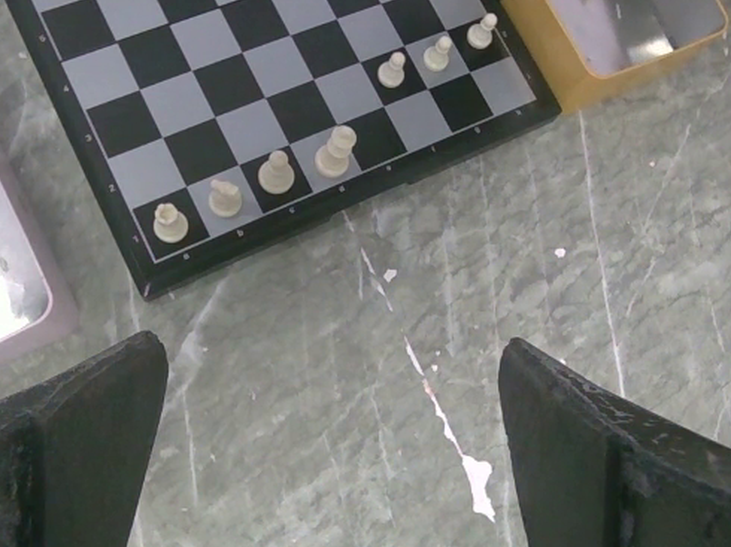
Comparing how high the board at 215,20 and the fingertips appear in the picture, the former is higher.
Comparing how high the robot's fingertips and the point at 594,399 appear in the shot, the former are higher.
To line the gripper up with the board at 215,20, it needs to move 80 mm left.
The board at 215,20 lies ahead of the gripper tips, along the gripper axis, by 275 mm.
